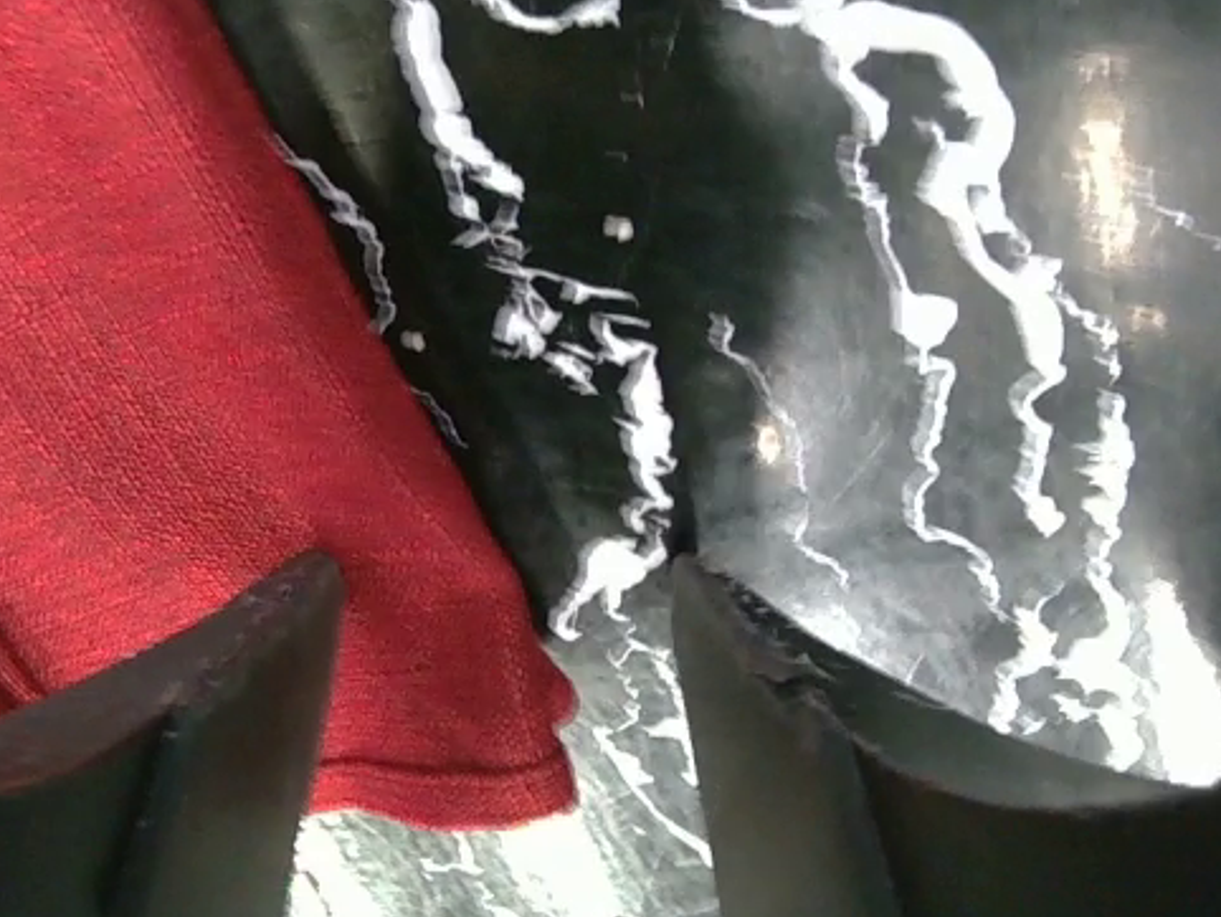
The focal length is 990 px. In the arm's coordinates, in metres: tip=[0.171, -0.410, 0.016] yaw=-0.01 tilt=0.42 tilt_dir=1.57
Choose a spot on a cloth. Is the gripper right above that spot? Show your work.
Cloth: pixel (51, 376)
Where the gripper would land: (502, 583)
Offset right in the image ≈ -0.059 m
Offset up in the image ≈ 0.035 m
Image right, in the arm's axes = (cos(yaw), sin(yaw)) = (cos(-0.01), sin(-0.01)) = (1.000, -0.010)
Image up, in the arm's axes = (-sin(yaw), cos(yaw)) = (0.010, 1.000)
Move = offset right × image right + offset up × image up = -0.059 × (1.000, -0.010) + 0.035 × (0.010, 1.000) = (-0.059, 0.036) m
Goal = tip + move = (0.171, -0.410) + (-0.059, 0.036) = (0.112, -0.374) m
Distance to move = √((-0.059)² + 0.036²) = 0.069 m
Lined up (within 0.02 m)? 0.069 ≥ 0.02, so no
